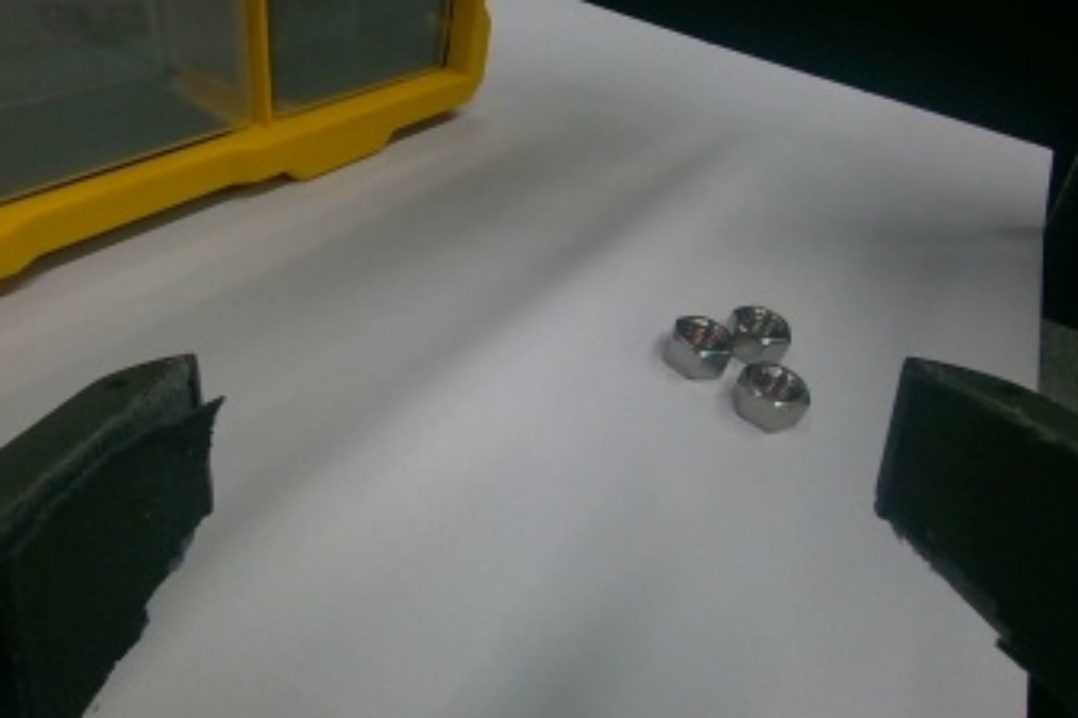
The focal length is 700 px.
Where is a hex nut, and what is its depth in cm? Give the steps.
Location: (757, 323)
Edges: (735, 335), (789, 335)
Size in the image = 789 - 735 = 54 px
Physical size ≈ 2.0 cm
Distance from the camera = focal length · physical size / size in the image = 700 · 2.0 / 54 = 25.9 cm
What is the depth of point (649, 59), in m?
0.502
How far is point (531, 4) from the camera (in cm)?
55.7
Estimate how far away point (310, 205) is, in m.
0.290
